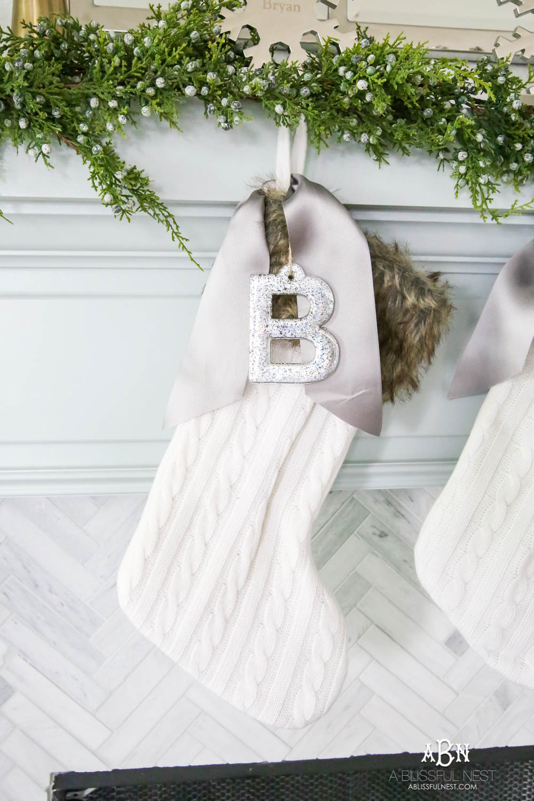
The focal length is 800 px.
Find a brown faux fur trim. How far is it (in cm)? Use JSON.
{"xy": [393, 299], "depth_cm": 74.1}
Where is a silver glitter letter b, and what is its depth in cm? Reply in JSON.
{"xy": [290, 328], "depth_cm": 72.6}
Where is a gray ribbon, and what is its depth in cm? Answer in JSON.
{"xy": [229, 309], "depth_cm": 72.7}
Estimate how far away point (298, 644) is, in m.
0.772
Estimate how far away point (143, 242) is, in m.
0.763
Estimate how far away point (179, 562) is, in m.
0.756
